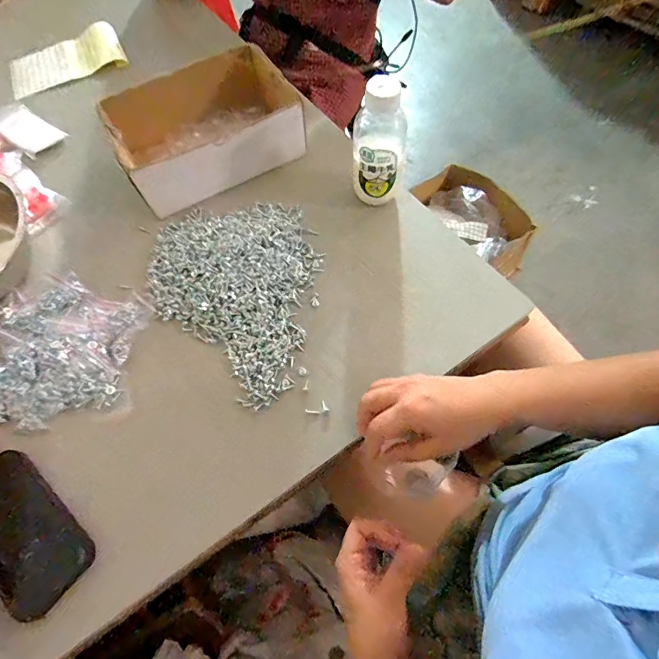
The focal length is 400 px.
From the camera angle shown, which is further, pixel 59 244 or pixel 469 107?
pixel 469 107

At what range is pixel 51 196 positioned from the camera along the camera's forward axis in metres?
0.616

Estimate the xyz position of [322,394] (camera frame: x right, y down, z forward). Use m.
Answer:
(-0.008, 0.073, 0.457)

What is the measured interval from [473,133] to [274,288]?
1651 millimetres

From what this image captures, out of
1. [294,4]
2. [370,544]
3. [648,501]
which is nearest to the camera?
[648,501]

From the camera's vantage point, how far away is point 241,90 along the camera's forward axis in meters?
0.641

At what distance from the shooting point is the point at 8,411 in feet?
1.511

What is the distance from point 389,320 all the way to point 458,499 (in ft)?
0.935

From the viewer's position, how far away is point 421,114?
5.926 ft

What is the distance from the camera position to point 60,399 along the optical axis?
1.518 ft

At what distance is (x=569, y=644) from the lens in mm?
245

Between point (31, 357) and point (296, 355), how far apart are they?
1.006ft

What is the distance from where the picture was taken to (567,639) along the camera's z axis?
9.75 inches

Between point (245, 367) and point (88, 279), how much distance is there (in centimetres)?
27.1

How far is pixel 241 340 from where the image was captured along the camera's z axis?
18.91 inches

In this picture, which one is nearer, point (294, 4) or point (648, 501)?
point (648, 501)

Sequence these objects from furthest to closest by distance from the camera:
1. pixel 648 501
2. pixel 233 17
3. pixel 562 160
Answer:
pixel 562 160, pixel 233 17, pixel 648 501

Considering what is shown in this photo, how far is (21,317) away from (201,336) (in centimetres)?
24.1

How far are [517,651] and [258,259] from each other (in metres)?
0.438

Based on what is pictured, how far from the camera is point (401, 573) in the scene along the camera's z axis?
0.354 meters

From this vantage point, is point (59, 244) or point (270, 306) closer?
point (270, 306)

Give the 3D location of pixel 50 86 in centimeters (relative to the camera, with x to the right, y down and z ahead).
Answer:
(-52.9, -46.0, 76.4)

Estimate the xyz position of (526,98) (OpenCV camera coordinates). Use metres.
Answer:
(0.751, -0.879, 1.534)
